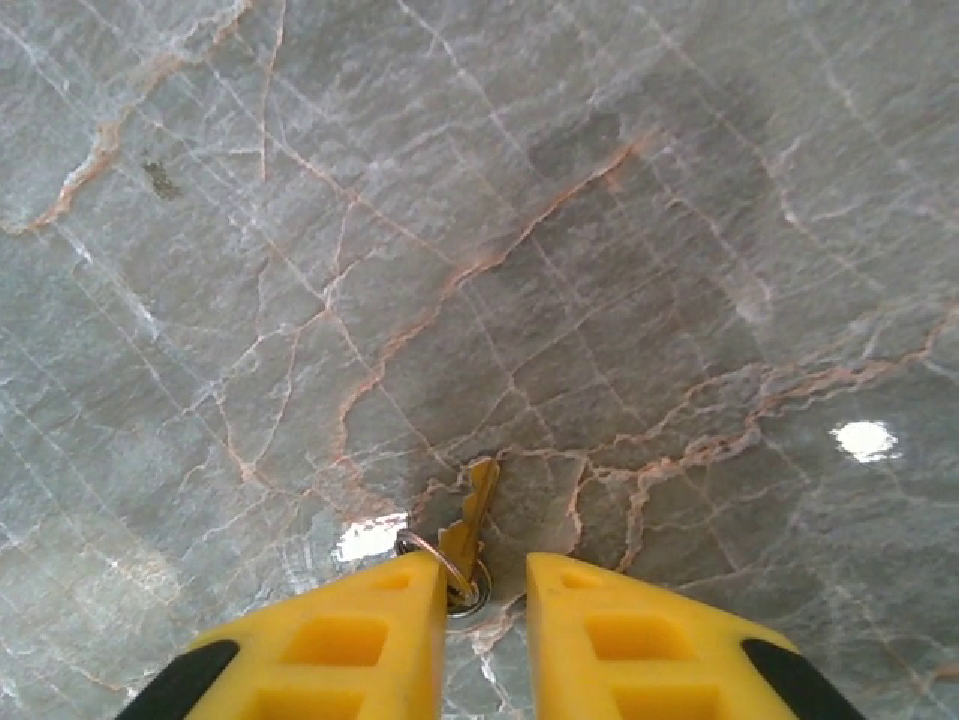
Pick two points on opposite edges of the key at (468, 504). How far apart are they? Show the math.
Actual size ≈ 1.8 cm
Endpoints: (455, 565), (479, 458)
Size in the image = √((479 - 455)² + (565 - 458)²) = 110 px
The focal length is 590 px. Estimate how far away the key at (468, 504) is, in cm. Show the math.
Distance from the camera = focal length × actual size / size in the image = 590 × 1.8 / 110 = 9.7 cm
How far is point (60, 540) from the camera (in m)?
0.12
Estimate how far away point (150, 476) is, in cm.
10.5
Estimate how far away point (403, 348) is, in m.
0.09
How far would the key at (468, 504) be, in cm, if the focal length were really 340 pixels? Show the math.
Distance from the camera = focal length × actual size / size in the image = 340 × 1.8 / 110 = 5.6 cm
